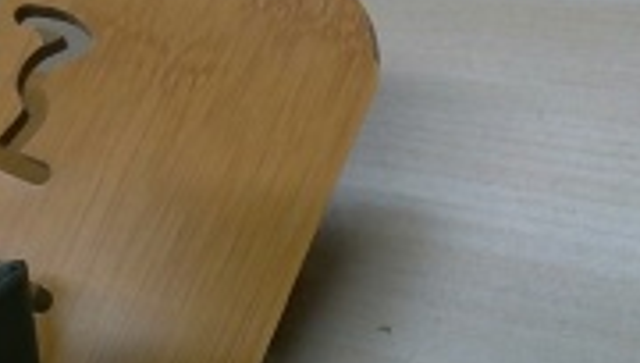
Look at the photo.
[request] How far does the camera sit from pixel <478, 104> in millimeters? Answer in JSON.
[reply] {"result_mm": 140}
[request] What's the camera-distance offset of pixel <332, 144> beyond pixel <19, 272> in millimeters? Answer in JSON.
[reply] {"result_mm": 22}
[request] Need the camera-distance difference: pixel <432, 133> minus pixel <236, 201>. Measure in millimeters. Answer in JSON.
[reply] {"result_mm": 45}
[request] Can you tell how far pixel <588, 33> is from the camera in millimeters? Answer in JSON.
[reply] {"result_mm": 142}
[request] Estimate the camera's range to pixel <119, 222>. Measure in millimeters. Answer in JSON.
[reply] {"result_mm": 93}
